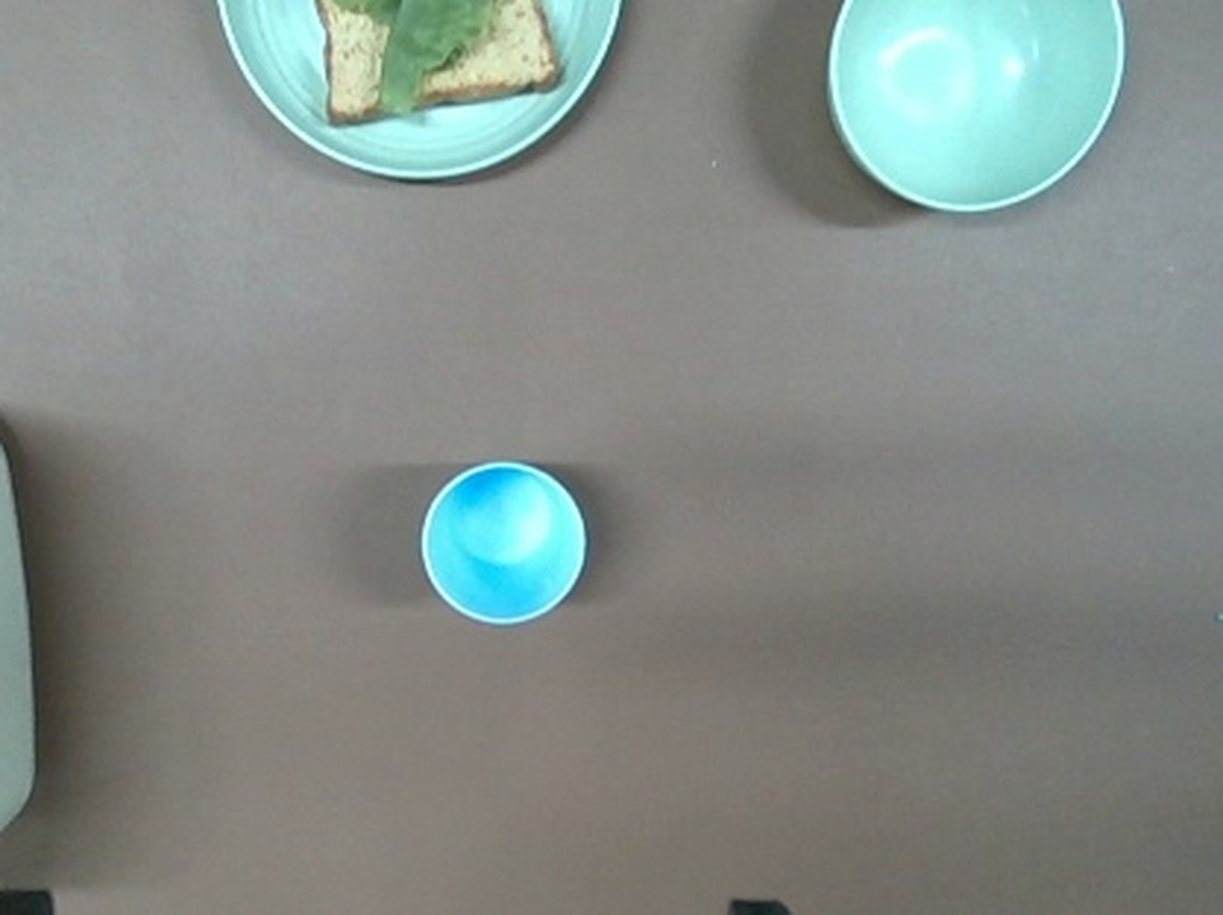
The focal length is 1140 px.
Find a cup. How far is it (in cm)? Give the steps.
Location: (505, 538)
Edges: (420, 545), (588, 545)
Span in pixels = 588 - 420 = 168 px
Real span ≈ 8.5 cm
Distance from the camera = focal length * real span / span in pixels = 1140 * 8.5 / 168 = 57.7 cm
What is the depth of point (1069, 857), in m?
0.652
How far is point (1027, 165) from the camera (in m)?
0.549
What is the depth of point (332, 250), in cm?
59.6
